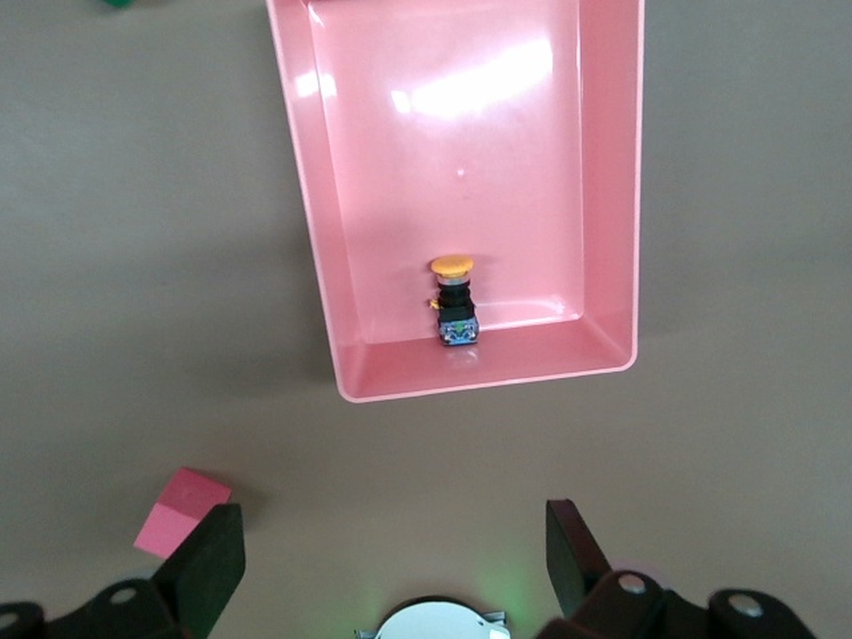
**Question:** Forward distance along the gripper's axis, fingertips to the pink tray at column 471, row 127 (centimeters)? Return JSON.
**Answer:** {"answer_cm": 30.2}

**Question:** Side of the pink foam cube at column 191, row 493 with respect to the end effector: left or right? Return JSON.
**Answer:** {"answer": "left"}

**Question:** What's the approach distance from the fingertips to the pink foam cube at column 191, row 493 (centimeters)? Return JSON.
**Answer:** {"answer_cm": 34.9}

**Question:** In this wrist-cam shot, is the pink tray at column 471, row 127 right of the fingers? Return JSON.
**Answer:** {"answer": true}

